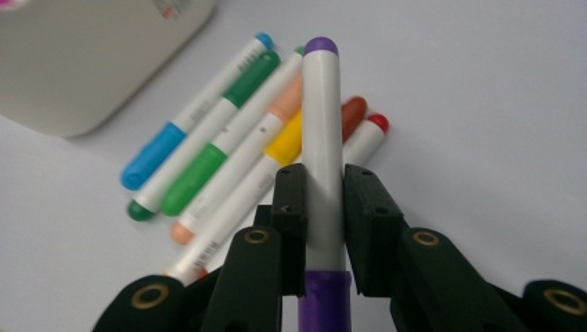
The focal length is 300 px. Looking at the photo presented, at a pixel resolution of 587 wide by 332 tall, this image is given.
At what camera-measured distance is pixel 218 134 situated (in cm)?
18.2

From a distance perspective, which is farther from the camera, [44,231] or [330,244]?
[44,231]

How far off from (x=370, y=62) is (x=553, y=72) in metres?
0.108

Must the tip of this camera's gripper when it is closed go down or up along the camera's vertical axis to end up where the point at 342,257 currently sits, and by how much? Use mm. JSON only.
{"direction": "down", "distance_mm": 21}

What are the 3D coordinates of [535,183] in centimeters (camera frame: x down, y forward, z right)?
(0.9, 15.7, 12.7)

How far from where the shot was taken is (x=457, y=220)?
6.15 inches

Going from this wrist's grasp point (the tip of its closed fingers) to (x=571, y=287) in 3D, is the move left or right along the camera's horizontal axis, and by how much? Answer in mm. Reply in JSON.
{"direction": "right", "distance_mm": 42}

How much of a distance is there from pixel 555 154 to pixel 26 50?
28.0 cm

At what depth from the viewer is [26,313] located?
0.171m

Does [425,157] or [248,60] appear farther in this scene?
[248,60]

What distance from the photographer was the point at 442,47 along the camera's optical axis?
19.8 centimetres

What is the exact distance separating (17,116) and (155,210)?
98mm

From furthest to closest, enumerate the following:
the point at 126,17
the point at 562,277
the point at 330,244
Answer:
the point at 126,17 > the point at 562,277 > the point at 330,244

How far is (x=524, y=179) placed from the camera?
0.159 m

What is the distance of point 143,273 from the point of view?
0.559 ft

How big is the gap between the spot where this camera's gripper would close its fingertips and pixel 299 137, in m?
0.066

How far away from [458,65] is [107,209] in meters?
0.242

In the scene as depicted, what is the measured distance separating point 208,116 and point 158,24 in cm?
7.4

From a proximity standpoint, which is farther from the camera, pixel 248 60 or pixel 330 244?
pixel 248 60

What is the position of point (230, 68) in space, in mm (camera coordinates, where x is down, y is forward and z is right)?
(-65, 201, -42)

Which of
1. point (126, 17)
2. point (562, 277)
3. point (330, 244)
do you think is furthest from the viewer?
point (126, 17)

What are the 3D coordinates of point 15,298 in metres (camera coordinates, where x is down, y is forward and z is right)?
(0.077, 0.176, -0.163)

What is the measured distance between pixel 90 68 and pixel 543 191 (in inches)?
10.32

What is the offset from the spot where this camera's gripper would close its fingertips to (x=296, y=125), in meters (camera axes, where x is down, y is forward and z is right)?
(-0.030, 0.063, -0.007)

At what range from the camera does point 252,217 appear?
0.162 metres

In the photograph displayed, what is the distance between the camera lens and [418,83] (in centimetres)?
19.1

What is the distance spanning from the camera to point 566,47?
0.606 ft
